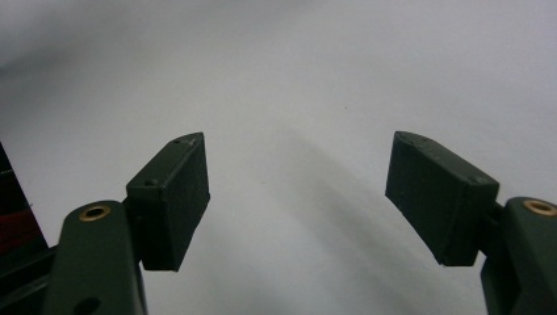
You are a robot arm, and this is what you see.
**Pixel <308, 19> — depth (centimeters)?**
21.9

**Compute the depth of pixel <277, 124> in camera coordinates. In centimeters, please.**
18.2

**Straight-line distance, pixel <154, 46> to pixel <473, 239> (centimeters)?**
26.6

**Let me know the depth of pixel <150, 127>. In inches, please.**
8.1

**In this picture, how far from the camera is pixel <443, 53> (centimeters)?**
17.7

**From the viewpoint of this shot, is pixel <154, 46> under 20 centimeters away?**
No.

